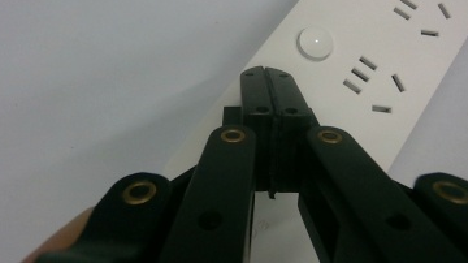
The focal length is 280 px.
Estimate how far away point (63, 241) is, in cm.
5.2
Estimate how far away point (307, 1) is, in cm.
12.7
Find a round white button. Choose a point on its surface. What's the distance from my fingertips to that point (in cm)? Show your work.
Where the fingertips would meet: pixel (268, 111), depth ≈ 11.2 cm
Round white button: pixel (317, 42), depth ≈ 12.1 cm
Forward = object depth − fingertip depth = 12.1 − 11.2 = 0.9 cm
Right of the fingertips ≈ 2.2 cm
Down from the fingertips ≈ -3.0 cm
Straight-line distance = √(forward² + right² + down²) = √(0.9² + 2.2² + (-3.0)²) = 3.8 cm
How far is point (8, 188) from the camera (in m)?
0.127
